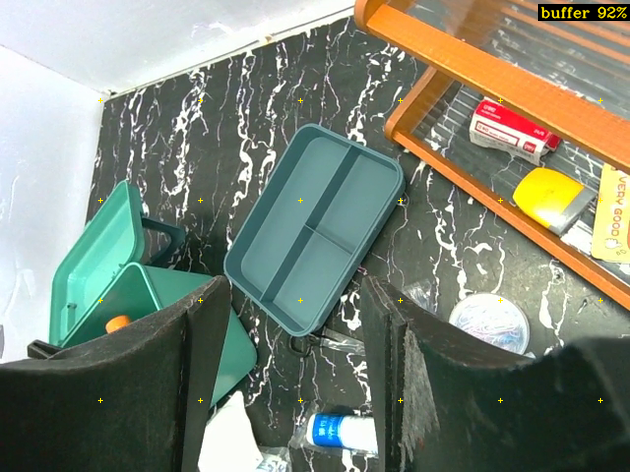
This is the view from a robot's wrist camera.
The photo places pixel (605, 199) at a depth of 31 centimetres.
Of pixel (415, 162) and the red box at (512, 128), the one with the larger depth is pixel (415, 162).
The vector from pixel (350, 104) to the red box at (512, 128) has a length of 20 centimetres.
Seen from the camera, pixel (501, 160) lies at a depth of 37 centimetres.
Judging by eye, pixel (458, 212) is 38 centimetres from the camera.
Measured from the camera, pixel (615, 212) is 30 centimetres away.
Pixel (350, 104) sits 47 centimetres from the camera.
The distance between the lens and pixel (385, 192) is 42 centimetres.
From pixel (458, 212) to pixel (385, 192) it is 8 centimetres.
